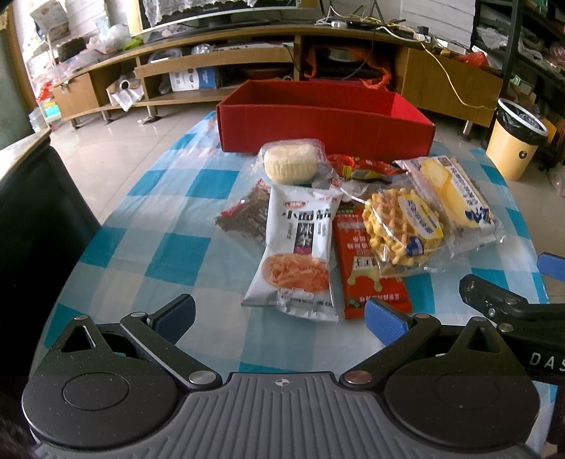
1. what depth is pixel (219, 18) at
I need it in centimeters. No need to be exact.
90 cm
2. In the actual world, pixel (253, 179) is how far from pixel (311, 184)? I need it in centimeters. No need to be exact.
6 cm
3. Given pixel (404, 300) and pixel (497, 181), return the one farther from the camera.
Pixel (497, 181)
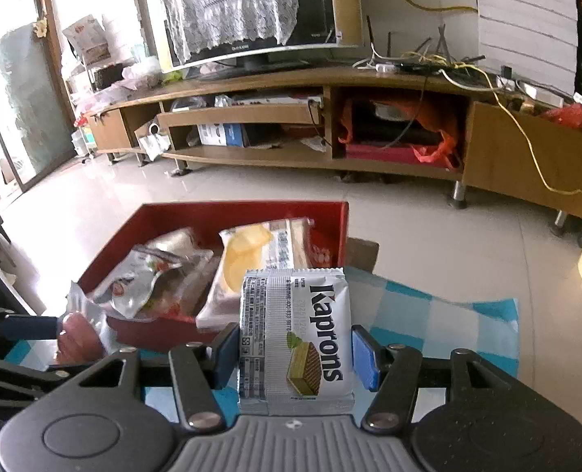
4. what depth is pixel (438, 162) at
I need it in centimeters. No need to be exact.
78 cm
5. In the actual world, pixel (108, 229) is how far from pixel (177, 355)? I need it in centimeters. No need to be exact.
119 cm
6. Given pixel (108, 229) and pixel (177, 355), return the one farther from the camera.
Pixel (108, 229)
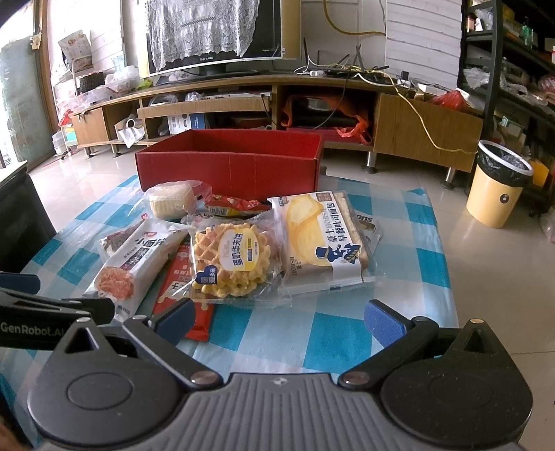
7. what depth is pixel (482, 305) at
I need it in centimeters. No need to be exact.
52 cm
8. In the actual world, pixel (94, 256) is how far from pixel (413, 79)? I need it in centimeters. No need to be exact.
126 cm
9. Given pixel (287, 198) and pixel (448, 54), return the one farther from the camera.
Pixel (448, 54)
